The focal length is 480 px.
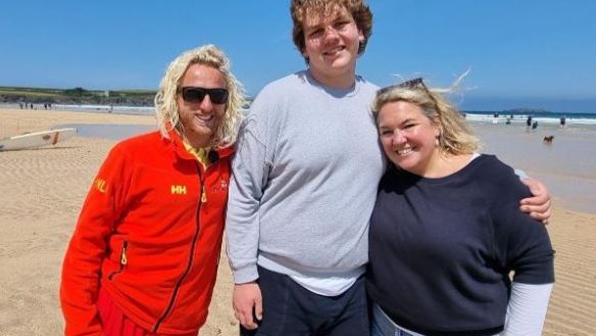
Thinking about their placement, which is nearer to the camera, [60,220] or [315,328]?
[315,328]

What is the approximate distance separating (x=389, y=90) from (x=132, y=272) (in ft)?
4.85

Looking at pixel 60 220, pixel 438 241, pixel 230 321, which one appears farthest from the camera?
pixel 60 220

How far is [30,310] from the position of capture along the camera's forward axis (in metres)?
4.54

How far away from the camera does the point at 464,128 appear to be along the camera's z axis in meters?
2.28

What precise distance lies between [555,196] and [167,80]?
11.4m

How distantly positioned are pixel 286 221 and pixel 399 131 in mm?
666

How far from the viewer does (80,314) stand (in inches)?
83.7

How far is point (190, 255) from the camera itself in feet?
7.41

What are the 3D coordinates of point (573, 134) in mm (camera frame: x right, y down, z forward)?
(18862, -2317, 32848)

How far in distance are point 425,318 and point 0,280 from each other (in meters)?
4.92

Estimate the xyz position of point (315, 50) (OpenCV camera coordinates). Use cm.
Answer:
(9, -56, 226)

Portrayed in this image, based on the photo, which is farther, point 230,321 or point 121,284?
point 230,321

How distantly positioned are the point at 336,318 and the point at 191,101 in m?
1.25

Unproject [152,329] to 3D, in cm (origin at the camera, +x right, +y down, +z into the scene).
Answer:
(-68, 75, 223)

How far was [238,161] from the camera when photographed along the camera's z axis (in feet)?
7.30

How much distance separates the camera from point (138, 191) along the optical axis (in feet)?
7.04

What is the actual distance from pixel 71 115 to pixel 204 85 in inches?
2006

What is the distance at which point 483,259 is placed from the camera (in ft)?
6.62

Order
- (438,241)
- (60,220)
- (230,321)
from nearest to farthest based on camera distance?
(438,241)
(230,321)
(60,220)

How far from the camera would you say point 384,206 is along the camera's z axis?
7.42 feet

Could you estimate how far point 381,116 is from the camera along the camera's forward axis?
7.41 feet

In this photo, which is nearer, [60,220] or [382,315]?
[382,315]
